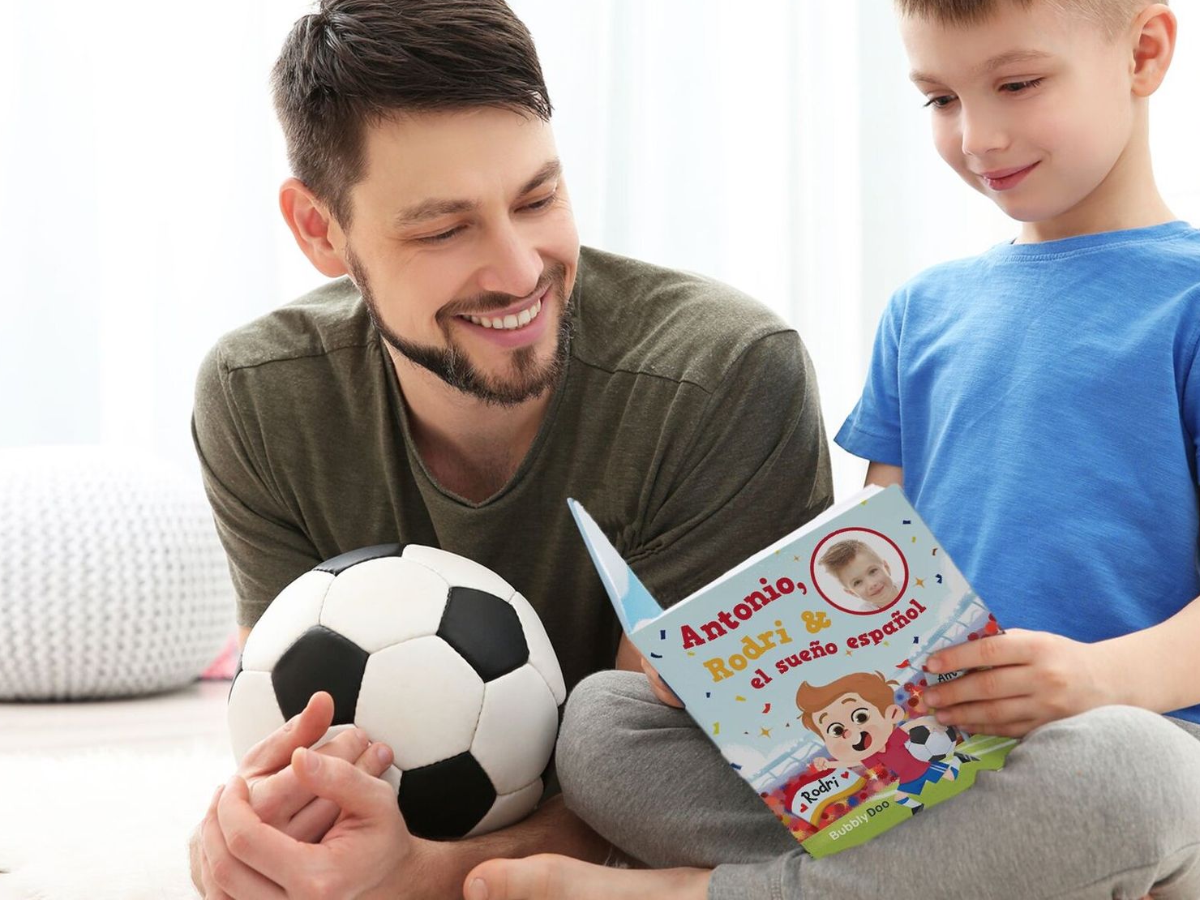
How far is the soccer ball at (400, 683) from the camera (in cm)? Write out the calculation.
Edges: (229, 693), (567, 693)
True size ≈ 24.1 cm
Size in the image = 567 − 229 = 338 px
Focal length ≈ 1510 px
Distance from the camera = focal length × true size ÷ size in the image = 1510 × 24.1 ÷ 338 = 107.7 cm
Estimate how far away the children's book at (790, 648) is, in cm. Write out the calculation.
Edges: (570, 500), (833, 852)
True size ≈ 25.7 cm
Size in the image = √((833 − 570)² + (852 − 500)²) = 439 px
Distance from the camera = focal length × true size ÷ size in the image = 1510 × 25.7 ÷ 439 = 88.4 cm
